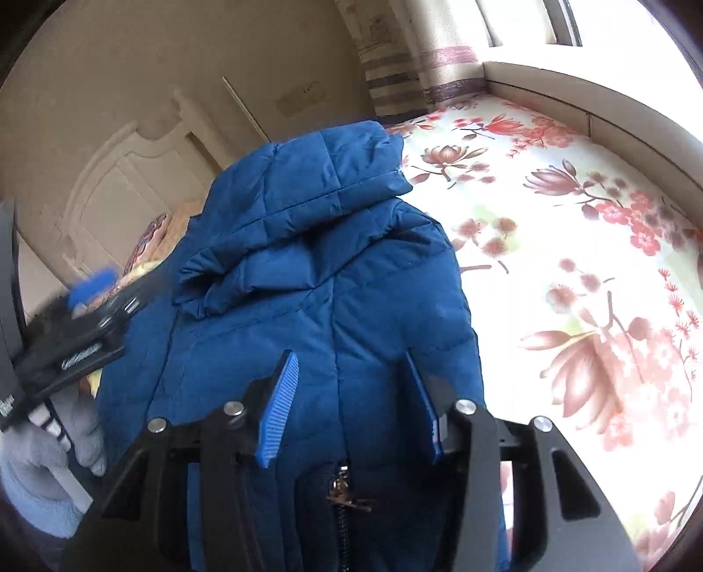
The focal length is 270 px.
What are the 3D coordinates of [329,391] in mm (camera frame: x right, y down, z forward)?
(-10, 50, 126)

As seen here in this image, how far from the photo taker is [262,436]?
0.07 metres

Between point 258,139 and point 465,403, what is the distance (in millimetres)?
1164

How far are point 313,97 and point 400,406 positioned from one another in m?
1.11

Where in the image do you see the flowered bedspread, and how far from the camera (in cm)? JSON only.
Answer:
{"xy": [571, 247], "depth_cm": 12.7}

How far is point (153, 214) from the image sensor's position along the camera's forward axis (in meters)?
1.06

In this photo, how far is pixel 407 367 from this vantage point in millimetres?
108

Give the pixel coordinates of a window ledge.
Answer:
(571, 93)

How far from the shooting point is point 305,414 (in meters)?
0.12

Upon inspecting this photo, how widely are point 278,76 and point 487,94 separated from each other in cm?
83.7

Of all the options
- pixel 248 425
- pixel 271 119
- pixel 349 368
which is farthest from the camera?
pixel 271 119

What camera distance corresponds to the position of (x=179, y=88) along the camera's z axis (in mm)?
703

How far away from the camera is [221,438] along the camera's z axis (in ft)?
0.20

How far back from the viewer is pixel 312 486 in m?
0.10

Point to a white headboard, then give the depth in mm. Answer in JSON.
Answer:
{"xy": [128, 185], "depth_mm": 922}

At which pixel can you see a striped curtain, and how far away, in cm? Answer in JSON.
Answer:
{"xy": [404, 62], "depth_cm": 53.1}

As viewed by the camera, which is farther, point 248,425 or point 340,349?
point 340,349

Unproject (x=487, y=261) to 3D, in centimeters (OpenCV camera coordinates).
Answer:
(8.5, -1.7, 15.2)

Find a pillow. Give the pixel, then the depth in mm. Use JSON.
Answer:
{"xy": [154, 233], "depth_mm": 890}

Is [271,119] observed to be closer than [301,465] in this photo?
No

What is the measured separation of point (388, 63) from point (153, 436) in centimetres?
85.0

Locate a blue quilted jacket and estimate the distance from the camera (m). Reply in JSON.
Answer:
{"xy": [317, 273], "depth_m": 0.173}

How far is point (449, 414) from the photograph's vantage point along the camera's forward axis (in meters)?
0.07
